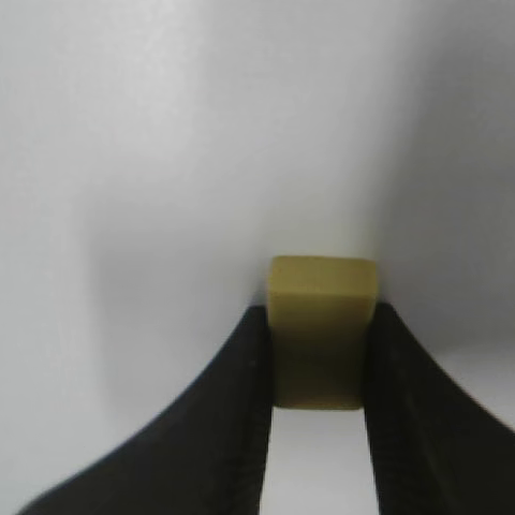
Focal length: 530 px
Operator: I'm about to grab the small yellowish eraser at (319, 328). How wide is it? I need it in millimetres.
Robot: Approximately 19 millimetres
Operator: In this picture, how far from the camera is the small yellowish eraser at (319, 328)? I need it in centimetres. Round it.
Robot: Approximately 10 centimetres
